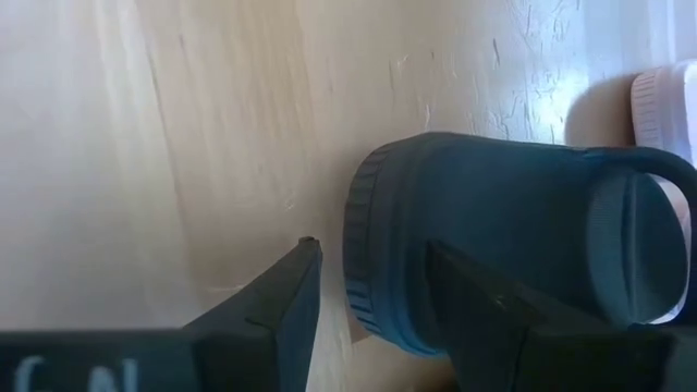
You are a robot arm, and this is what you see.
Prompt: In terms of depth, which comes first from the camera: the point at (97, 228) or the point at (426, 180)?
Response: point at (97, 228)

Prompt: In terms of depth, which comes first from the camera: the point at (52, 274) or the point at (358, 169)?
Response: point at (52, 274)

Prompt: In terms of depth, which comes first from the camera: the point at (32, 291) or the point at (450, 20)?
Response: point at (32, 291)

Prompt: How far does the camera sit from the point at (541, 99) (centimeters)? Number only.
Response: 18.9

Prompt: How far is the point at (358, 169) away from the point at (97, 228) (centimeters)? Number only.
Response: 8.0

